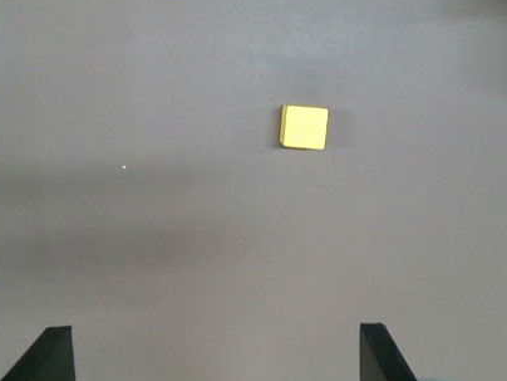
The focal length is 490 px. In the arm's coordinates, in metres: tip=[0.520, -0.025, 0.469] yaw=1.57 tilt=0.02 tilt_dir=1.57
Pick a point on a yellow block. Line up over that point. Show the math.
Yellow block: at (303, 130)
Going straight down, the gripper lands at: (229, 160)
Gap right in the image ~ 0.090 m
Gap up in the image ~ 0.041 m
Image right, in the arm's axes = (cos(yaw), sin(yaw)) = (cos(1.57), sin(1.57)) = (0.001, 1.000)
Image up, in the arm's axes = (-sin(yaw), cos(yaw)) = (-1.000, 0.001)
Move = gap right * image right + gap up * image up = 0.090 * (0.001, 1.000) + 0.041 * (-1.000, 0.001) = (-0.041, 0.090) m
Goal = tip + move = (0.520, -0.025) + (-0.041, 0.090) = (0.479, 0.065) m
Distance to move = sqrt((-0.041)**2 + 0.090**2) = 0.099 m
Already lined up (within 0.02 m)? 0.099 >= 0.02, so no
